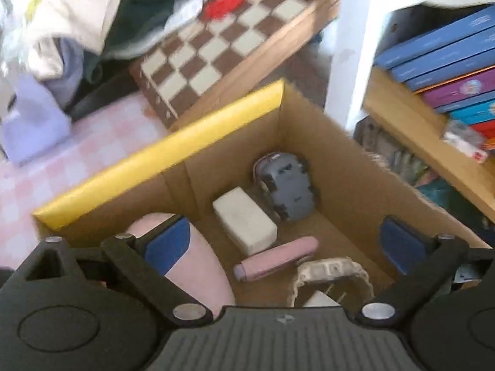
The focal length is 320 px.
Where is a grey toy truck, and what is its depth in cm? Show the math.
Location: (286, 183)
Opposite edges: (273, 152), (294, 222)
Span in the image = sqrt((294 - 273)^2 + (222 - 152)^2) = 73 px
Real span ≈ 6.6 cm
Distance = focal length * real span / span in the image = 320 * 6.6 / 73 = 28.9 cm
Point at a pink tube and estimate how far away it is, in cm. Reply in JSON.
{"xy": [277, 258], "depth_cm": 24.8}
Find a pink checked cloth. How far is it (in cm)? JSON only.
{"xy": [92, 148], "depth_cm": 34.7}
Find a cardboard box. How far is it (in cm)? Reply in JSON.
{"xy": [157, 157], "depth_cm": 20.7}
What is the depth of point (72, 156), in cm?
33.7
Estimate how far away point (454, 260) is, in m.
0.07
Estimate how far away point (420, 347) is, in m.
0.04
